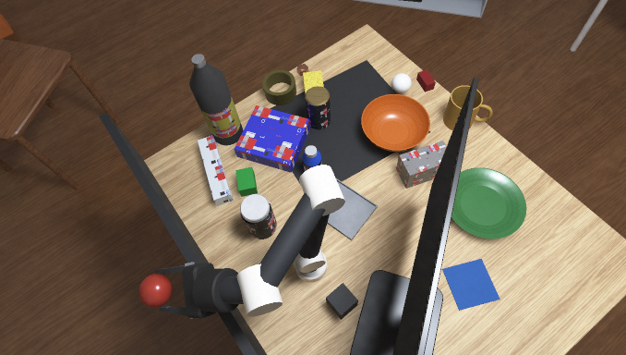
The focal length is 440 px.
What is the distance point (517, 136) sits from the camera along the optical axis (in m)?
1.988

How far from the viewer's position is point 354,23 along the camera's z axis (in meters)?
2.372

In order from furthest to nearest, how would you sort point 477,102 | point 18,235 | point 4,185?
point 4,185, point 18,235, point 477,102

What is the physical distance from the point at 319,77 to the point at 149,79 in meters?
1.330

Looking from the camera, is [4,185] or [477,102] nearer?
[477,102]

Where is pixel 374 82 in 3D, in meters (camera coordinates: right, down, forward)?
(0.186, -0.287, 1.329)

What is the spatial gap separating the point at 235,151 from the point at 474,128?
66.5 centimetres

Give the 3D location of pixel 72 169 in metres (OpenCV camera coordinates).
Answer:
(-1.133, -0.037, 2.045)

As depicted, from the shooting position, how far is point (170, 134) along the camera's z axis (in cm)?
210.5

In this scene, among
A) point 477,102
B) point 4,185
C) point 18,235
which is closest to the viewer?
point 477,102

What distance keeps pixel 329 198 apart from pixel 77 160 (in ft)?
5.879

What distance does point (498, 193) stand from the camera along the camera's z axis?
1.136 meters

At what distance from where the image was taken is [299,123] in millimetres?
1223

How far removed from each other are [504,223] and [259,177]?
2.080 ft

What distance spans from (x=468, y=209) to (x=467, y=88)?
0.326m

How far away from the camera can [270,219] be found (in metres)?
1.047

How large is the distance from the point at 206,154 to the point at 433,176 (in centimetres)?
61.0

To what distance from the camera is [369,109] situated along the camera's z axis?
1234 millimetres

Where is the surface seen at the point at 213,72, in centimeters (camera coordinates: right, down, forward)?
(-23.7, -25.1, 103.9)

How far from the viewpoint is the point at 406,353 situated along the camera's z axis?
61.9 centimetres

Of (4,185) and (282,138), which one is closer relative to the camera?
(282,138)

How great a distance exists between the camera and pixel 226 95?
3.606 feet
